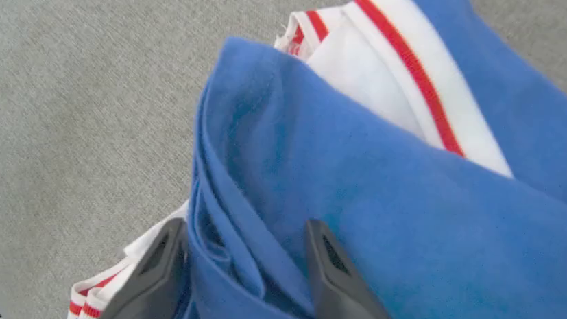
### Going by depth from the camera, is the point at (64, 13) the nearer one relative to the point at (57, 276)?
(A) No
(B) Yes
(A)

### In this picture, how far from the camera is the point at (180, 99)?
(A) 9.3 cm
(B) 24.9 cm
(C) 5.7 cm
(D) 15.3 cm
(D)

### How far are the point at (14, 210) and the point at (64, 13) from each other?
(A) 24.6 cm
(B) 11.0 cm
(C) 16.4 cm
(B)

